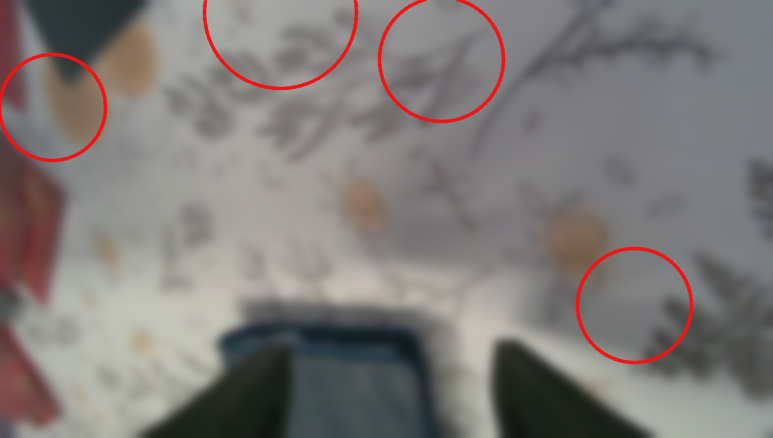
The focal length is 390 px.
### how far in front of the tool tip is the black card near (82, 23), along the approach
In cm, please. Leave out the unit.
8.7

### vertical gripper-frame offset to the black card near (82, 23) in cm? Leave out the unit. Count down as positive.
-7.7

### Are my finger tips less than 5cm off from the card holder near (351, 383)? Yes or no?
Yes.

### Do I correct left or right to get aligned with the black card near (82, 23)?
left

